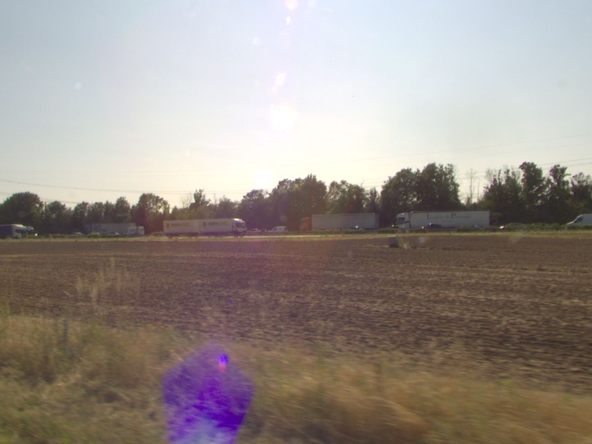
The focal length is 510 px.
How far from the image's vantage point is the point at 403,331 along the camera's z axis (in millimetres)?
9241

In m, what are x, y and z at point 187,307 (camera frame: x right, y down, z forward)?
(-2.58, 1.93, 11.70)

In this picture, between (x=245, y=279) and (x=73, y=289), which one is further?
(x=245, y=279)

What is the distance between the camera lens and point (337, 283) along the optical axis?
51.5 ft

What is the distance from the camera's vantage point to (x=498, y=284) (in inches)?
623

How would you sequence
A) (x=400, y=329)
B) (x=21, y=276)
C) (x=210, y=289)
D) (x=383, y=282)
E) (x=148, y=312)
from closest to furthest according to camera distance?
1. (x=400, y=329)
2. (x=148, y=312)
3. (x=210, y=289)
4. (x=383, y=282)
5. (x=21, y=276)

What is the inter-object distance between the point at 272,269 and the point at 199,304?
8053 millimetres

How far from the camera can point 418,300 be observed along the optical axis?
12.6 metres

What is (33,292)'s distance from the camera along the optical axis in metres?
14.8

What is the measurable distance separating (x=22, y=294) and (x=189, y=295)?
5346 mm

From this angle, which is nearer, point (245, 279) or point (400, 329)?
point (400, 329)

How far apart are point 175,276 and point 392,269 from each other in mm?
8417

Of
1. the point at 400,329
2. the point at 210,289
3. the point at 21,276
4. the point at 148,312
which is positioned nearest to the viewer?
the point at 400,329

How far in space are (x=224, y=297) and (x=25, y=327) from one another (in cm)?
656

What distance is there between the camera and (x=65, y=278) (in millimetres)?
18025

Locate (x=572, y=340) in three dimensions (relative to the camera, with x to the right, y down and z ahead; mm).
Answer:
(4387, 1832, 8650)

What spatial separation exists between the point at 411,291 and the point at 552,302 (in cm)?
327

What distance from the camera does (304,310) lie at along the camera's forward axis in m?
11.3

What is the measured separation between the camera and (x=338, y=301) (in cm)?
1256

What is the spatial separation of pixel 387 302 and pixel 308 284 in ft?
12.4

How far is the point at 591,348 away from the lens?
8.29m

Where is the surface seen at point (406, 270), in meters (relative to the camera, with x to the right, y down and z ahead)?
(4.08, 1.79, 19.66)

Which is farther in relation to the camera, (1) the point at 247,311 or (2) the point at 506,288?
(2) the point at 506,288
